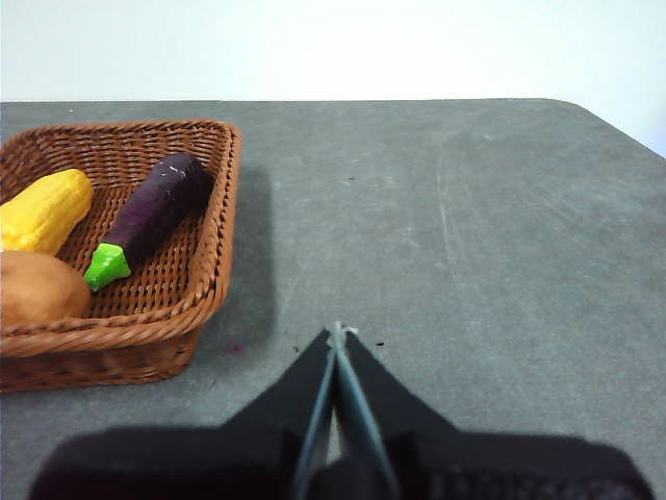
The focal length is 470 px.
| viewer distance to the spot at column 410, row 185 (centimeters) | 47 |
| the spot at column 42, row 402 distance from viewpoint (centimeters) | 25 |
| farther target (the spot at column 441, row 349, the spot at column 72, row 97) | spot at column 72, row 97 |
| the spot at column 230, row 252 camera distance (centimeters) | 28 |
